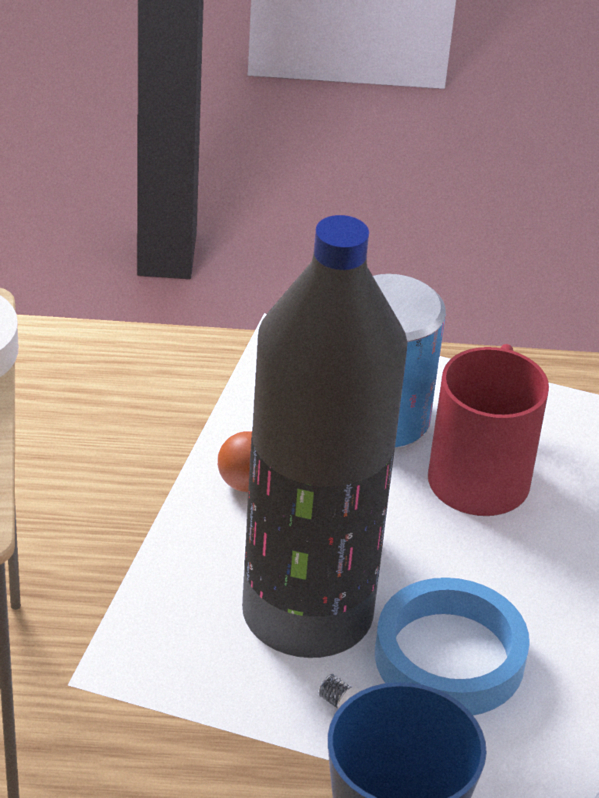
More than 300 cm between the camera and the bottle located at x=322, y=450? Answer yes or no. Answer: no
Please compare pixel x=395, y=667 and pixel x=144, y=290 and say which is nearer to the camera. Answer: Pixel x=395, y=667 is in front.
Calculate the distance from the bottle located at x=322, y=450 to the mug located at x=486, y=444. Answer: 22 cm
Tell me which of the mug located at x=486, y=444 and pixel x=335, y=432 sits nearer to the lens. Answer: Pixel x=335, y=432.
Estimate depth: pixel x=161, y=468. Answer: Somewhere near 137 cm.
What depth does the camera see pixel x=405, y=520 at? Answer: It's 134 cm away.
